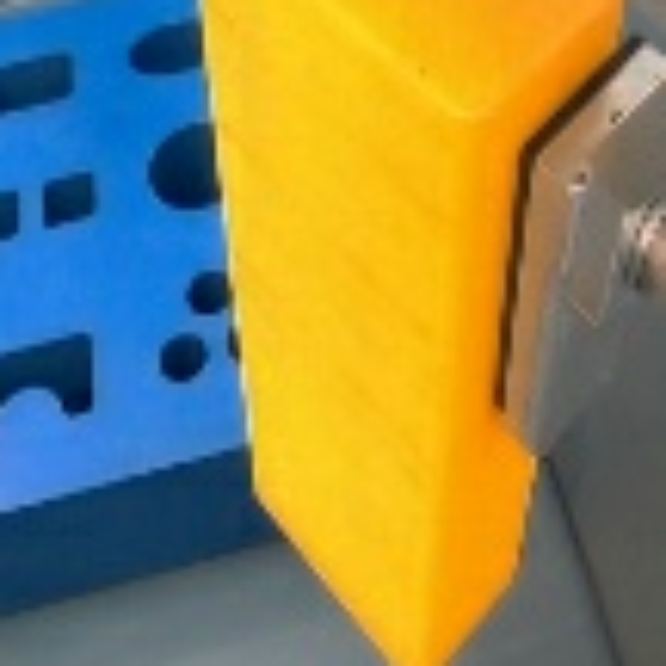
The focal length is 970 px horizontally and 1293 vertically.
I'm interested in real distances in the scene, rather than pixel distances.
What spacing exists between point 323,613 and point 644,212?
27.9 centimetres

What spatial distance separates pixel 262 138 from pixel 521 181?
0.131ft

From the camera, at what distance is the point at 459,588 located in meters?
0.163

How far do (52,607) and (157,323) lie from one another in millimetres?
94

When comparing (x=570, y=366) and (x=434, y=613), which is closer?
(x=570, y=366)

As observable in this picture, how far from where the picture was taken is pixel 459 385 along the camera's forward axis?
0.131 meters

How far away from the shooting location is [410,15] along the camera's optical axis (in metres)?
0.114

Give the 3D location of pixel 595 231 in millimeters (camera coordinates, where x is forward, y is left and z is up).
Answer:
(108, -29, 8)

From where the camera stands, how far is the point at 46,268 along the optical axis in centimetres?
40.1

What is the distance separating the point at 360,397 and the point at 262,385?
2.8cm

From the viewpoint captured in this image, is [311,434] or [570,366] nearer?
[570,366]

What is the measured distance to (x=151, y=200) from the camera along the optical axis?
418 millimetres

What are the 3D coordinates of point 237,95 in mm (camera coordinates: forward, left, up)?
(137, 13, 25)

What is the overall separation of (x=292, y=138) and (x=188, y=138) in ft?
1.057

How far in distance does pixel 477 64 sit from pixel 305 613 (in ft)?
0.919

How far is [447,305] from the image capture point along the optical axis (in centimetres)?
12.1

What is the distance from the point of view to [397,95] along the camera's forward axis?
4.42 inches

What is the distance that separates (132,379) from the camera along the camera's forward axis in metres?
0.368

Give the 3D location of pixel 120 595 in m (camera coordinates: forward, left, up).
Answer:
(0.379, 0.084, -0.078)

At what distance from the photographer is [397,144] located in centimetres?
11.6
